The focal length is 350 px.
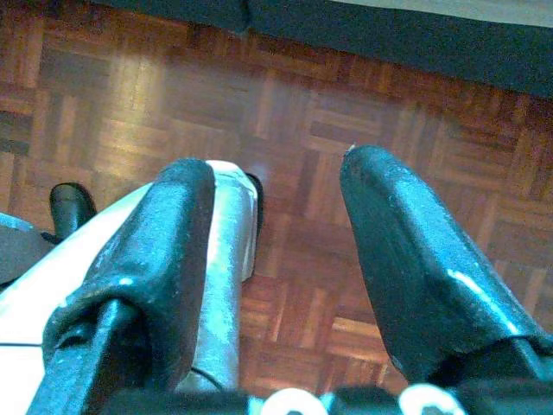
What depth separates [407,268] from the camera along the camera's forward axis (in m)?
0.062

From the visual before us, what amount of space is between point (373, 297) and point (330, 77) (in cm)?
62.9

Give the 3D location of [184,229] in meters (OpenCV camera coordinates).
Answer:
(-0.016, 0.005, 0.064)

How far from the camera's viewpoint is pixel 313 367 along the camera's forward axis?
74.0 centimetres

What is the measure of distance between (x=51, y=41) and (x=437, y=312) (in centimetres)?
78.9

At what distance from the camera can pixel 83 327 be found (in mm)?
60

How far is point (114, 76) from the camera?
2.099 feet

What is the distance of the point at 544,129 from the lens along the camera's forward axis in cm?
66.1

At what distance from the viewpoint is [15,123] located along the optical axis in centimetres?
66.2

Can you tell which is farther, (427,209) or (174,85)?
(174,85)

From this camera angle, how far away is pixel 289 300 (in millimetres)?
716

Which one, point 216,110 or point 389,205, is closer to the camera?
point 389,205

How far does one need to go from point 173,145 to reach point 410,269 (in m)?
0.652

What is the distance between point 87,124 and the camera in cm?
65.3

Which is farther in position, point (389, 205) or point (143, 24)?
point (143, 24)

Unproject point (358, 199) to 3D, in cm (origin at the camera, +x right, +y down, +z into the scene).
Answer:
(2.1, -0.1, 8.5)

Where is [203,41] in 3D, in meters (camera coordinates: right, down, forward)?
(-0.128, -0.297, 0.633)

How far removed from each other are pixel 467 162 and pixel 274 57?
42.5cm

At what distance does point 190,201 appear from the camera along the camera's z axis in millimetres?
70

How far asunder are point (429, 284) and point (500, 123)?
0.750m
